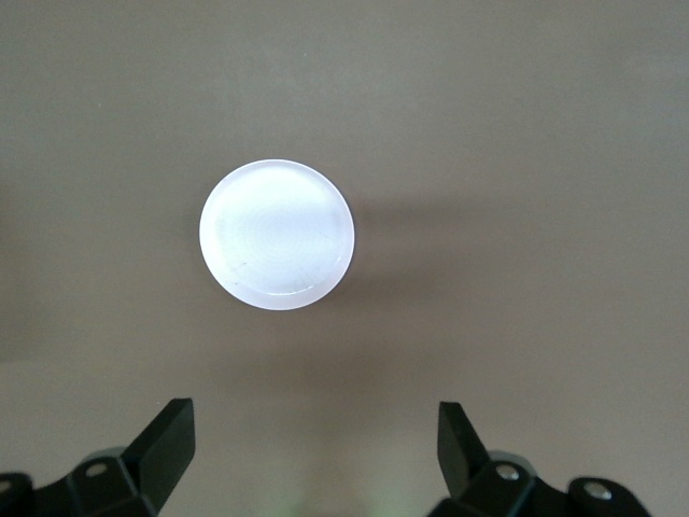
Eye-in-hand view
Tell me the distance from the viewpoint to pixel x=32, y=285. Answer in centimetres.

approximately 52.3 centimetres

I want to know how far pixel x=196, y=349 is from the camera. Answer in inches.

approximately 21.9 inches

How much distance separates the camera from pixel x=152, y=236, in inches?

approximately 20.2 inches

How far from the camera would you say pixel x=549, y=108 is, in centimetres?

approximately 48.8 centimetres

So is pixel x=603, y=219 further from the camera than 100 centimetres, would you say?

no

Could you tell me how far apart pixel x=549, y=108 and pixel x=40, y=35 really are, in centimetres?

approximately 57.7 centimetres

